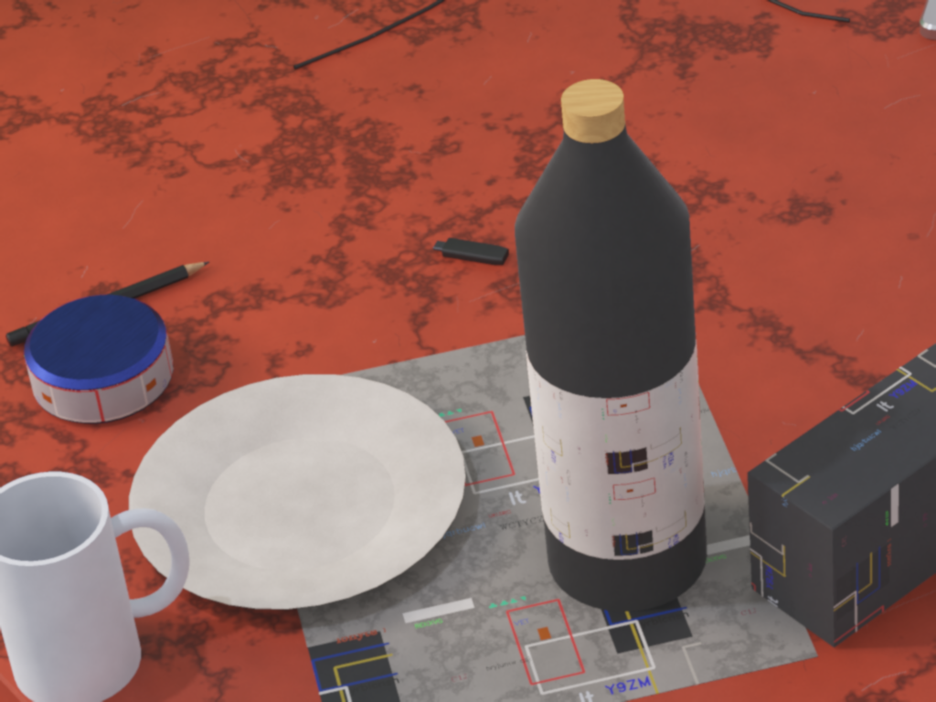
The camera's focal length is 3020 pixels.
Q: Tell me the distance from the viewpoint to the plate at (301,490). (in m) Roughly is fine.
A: 1.7 metres
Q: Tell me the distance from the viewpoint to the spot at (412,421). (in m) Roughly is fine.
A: 1.7 metres
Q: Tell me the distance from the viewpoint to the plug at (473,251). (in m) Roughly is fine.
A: 1.9 metres
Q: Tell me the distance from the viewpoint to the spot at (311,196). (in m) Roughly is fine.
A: 1.9 metres
